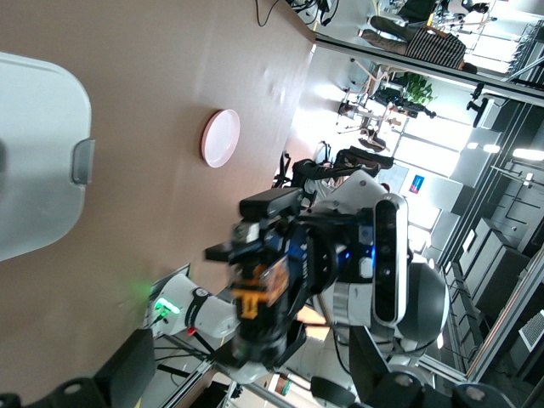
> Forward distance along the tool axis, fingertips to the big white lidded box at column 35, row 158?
The big white lidded box at column 35, row 158 is 22.7 cm ahead.
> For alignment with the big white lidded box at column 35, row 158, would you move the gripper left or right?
The answer is left.
